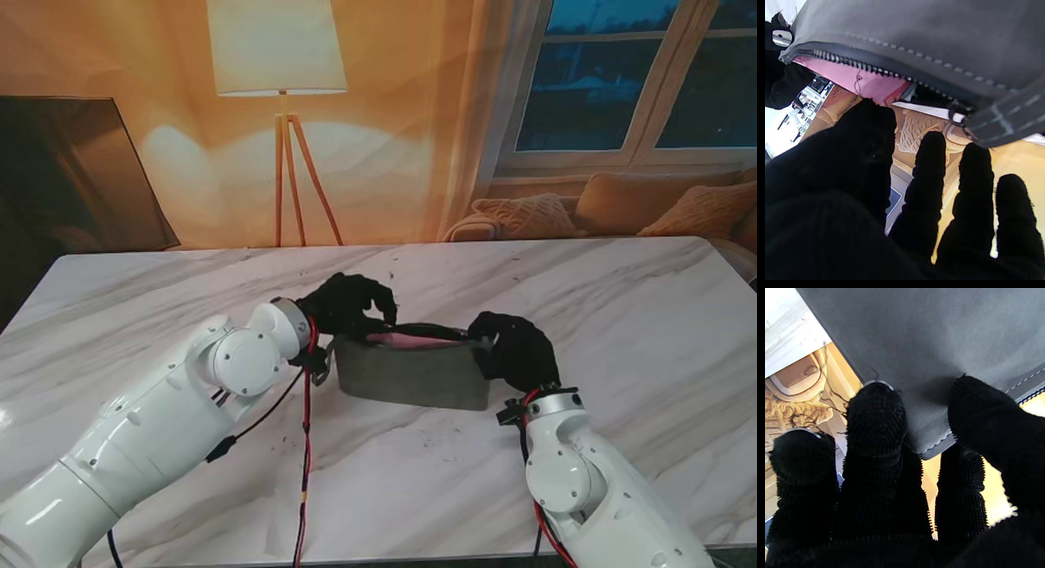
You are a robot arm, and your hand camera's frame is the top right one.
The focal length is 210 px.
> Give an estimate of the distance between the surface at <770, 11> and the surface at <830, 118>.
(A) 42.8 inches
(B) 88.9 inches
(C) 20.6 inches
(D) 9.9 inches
(C)
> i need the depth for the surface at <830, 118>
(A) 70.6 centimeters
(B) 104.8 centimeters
(B)
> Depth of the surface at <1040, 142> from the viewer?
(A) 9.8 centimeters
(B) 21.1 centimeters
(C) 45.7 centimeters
(C)
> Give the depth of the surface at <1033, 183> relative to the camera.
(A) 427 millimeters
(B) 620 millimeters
(A)
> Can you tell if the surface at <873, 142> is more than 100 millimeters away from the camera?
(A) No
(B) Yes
(A)
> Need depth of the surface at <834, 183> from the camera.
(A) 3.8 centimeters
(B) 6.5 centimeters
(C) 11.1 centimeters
(B)
